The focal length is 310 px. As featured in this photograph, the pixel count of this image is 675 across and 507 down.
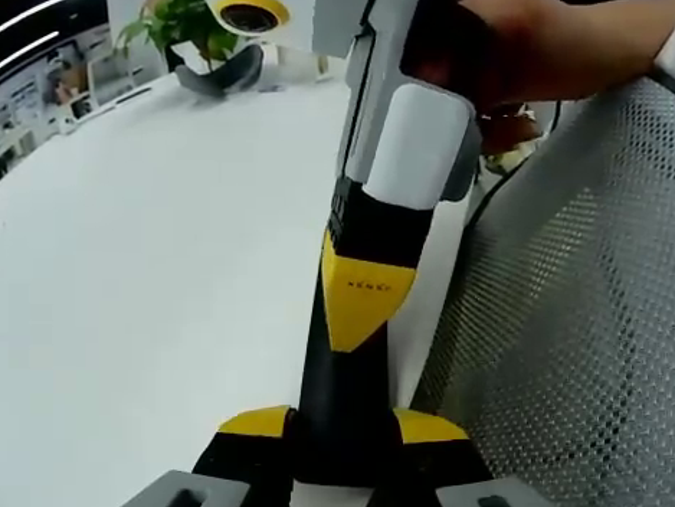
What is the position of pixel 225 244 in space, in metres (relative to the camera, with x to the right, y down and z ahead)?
(-0.080, -0.007, 0.207)

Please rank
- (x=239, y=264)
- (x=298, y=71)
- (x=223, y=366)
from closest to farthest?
(x=223, y=366) → (x=239, y=264) → (x=298, y=71)

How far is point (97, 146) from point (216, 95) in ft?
0.805

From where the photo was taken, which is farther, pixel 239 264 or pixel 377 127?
pixel 239 264

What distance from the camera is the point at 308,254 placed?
0.648 feet

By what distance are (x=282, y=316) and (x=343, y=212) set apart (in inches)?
3.87

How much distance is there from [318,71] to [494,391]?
23.47 inches

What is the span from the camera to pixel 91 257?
20.2 cm

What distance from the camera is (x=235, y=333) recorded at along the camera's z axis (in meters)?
0.156

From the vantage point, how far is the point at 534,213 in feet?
0.471

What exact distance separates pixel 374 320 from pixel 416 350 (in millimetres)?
61

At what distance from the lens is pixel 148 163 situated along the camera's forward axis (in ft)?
1.028

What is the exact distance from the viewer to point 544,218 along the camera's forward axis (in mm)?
134

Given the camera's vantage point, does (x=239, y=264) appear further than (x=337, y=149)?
No

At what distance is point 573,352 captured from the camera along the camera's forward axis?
0.281 ft

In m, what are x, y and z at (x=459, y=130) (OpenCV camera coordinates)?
(0.030, -0.031, 0.067)

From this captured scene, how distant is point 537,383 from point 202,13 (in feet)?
2.234

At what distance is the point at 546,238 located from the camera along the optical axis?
0.418 feet

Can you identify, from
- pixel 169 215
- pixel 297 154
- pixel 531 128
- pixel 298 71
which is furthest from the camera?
pixel 298 71

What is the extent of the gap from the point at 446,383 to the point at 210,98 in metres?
0.581

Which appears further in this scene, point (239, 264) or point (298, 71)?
point (298, 71)

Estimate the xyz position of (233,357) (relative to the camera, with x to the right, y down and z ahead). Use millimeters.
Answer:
(-54, 54, 146)

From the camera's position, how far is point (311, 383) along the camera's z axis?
120 millimetres
